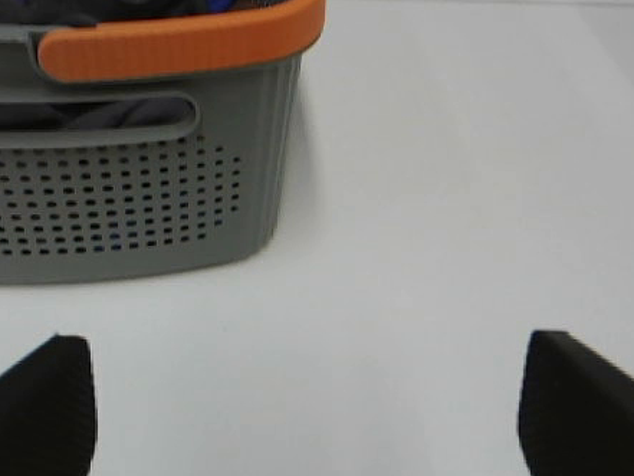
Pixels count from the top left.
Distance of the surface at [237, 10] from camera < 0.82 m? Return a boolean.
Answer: true
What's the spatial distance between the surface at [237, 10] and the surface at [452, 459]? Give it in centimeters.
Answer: Best guess: 36.9 cm.
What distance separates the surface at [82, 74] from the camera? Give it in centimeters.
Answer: Approximately 31.6 cm.
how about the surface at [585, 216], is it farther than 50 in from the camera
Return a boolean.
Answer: false
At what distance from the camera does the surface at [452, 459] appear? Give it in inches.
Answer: That's 16.1 in.
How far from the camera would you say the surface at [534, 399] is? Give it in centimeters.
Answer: Estimated at 11.7 cm.
